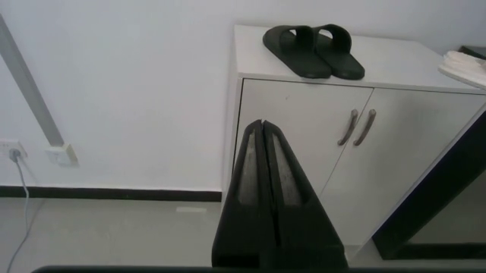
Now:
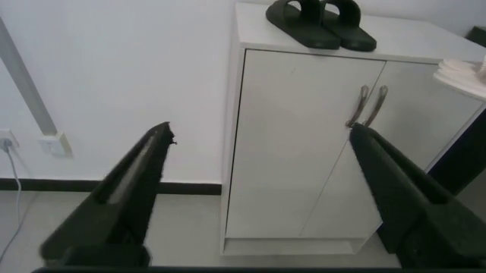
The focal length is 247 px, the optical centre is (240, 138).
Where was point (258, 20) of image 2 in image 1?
[256, 44]
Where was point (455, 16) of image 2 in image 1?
[445, 35]
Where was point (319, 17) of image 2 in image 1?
[312, 45]
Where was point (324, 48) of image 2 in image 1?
[316, 78]
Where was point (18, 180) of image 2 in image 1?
[26, 188]
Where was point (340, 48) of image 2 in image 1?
[331, 76]
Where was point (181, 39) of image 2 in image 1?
[183, 58]
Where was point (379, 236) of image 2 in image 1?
[373, 242]
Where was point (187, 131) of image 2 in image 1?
[188, 142]
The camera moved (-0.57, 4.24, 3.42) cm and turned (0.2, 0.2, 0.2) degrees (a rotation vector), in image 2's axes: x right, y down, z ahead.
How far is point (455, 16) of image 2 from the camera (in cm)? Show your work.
In image 1: (445, 35)
Lens distortion: too large to triangulate
Depth ≈ 69.8 cm
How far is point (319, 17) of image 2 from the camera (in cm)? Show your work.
In image 1: (312, 45)
Lens distortion: small
Corrected for the turn = (312, 45) rotated by (-0.2, -0.2, -0.2) degrees = (311, 46)
Disparity in y = 46 - 17 = 29 px
Pixels from centre = 46 - 138 = -92 px
Depth = (focal length * move down - pixels from centre * move ahead) / disparity = (247 * 4.24 - (-92) * 3.42) / 29 = (1047.28 - (-314.64)) / 29 = 1361.92 / 29 = 47.0 cm
